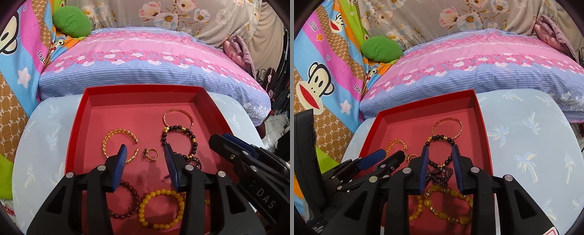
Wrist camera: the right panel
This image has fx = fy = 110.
(1) Could you estimate how far pixel (441,129) is from the camera?
1: 0.103 m
2: 0.069 m
3: 0.152 m
4: 0.226 m
Solution: 4: 0.226 m
(2) Which is nearer to the camera, would you say: pixel (415,79) or the red tray at (482,123)?
1: pixel (415,79)
2: the red tray at (482,123)
Solution: 2: the red tray at (482,123)
(3) The pale blue table at (529,144) or pixel (433,218): which one is nearer the camera?
1: pixel (433,218)
2: the pale blue table at (529,144)
Solution: 1: pixel (433,218)
(4) Is pixel (514,149) further back in the scene than pixel (347,82)?
1: No
2: Yes
Solution: 1: No
(5) Tell me which of pixel (361,115) and pixel (413,163) sits nearer to the lens.
1: pixel (361,115)
2: pixel (413,163)
Solution: 2: pixel (413,163)
